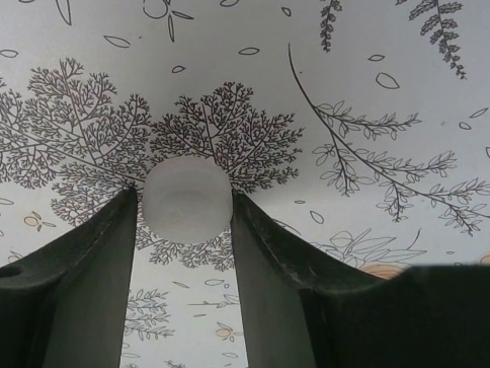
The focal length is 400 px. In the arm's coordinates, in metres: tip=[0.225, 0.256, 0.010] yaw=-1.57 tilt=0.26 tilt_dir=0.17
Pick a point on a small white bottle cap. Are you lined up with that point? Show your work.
Small white bottle cap: pixel (185, 198)
Going straight down, the gripper lands at: (182, 199)
Offset right in the image ≈ 0.001 m
Offset up in the image ≈ 0.011 m
Image right, in the arm's axes = (cos(yaw), sin(yaw)) = (cos(-1.57), sin(-1.57)) = (0.001, -1.000)
Image up, in the arm's axes = (-sin(yaw), cos(yaw)) = (1.000, 0.001)
Move = offset right × image right + offset up × image up = 0.001 × (0.001, -1.000) + 0.011 × (1.000, 0.001) = (0.011, -0.001) m
Goal = tip + move = (0.225, 0.256) + (0.011, -0.001) = (0.236, 0.255) m
Distance to move = √(0.011² + (-0.001)²) = 0.011 m
Lined up (within 0.02 m)? 0.011 < 0.02, so yes
